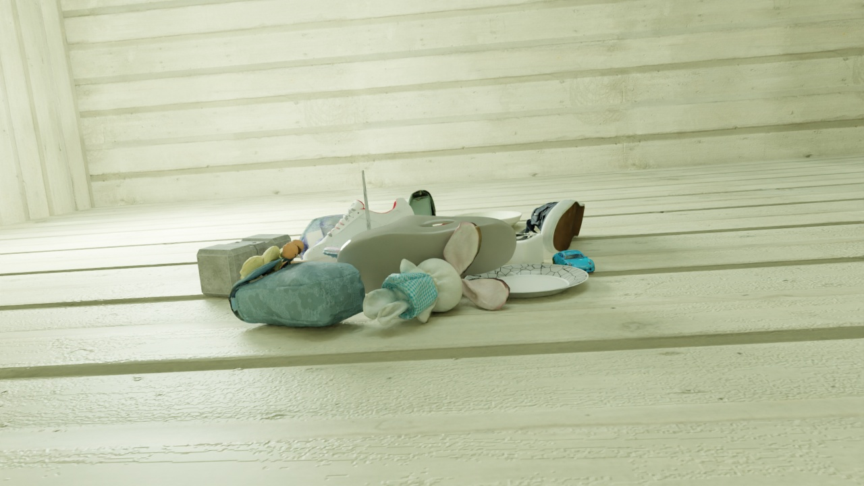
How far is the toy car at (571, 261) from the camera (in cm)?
104.9
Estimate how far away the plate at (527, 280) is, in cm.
95.8
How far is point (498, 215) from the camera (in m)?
1.543
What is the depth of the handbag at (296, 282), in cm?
84.4
